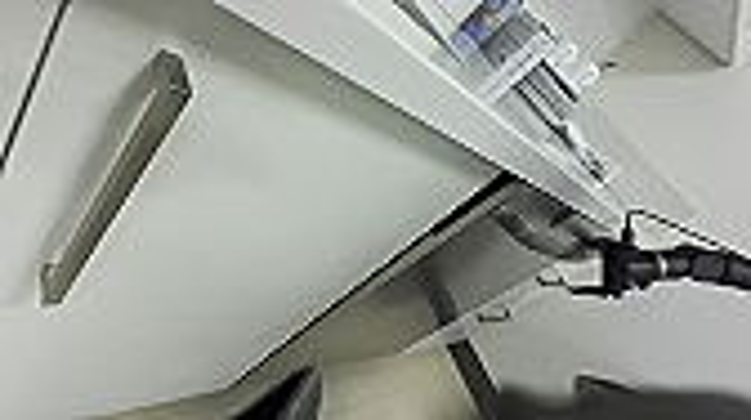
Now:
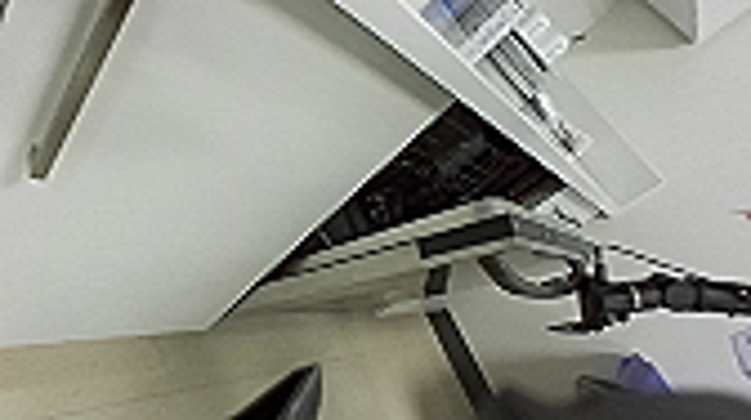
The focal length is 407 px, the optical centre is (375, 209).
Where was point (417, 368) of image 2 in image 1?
[440, 408]
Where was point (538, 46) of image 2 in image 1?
[567, 76]
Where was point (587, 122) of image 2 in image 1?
[616, 149]
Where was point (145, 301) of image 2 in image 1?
[163, 375]
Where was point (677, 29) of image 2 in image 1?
[709, 51]
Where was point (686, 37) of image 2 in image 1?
[719, 60]
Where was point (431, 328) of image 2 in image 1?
[453, 364]
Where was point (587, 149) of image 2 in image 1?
[615, 176]
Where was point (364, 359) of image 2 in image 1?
[386, 403]
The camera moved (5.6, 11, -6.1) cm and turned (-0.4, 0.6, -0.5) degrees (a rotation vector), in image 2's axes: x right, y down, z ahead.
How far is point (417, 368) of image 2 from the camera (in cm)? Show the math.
Match in image 1: (440, 408)
Lens distortion: small
Without the rotation = (440, 408) rotated by (0.4, -0.6, 0.5) degrees = (434, 405)
Shift in y = 405 - 368 = 37 px
Pixels from centre = 405 - 209 = 196 px
Depth = (focal length × move down - pixels from centre × move ahead) / shift = (407 × 11 - 196 × (-6.1)) / 37 = (4477 - (-1195.6)) / 37 = 5672.6 / 37 = 153.3 cm
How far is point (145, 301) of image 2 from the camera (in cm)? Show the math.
Match in image 1: (163, 375)
Lens distortion: small
Without the rotation = (163, 375) rotated by (0.4, -0.6, 0.5) degrees = (157, 371)
Shift in y = 371 - 301 = 70 px
Pixels from centre = 371 - 209 = 162 px
Depth = (focal length × move down - pixels from centre × move ahead) / shift = (407 × 11 - 162 × (-6.1)) / 70 = (4477 - (-988.2)) / 70 = 5465.2 / 70 = 78.1 cm
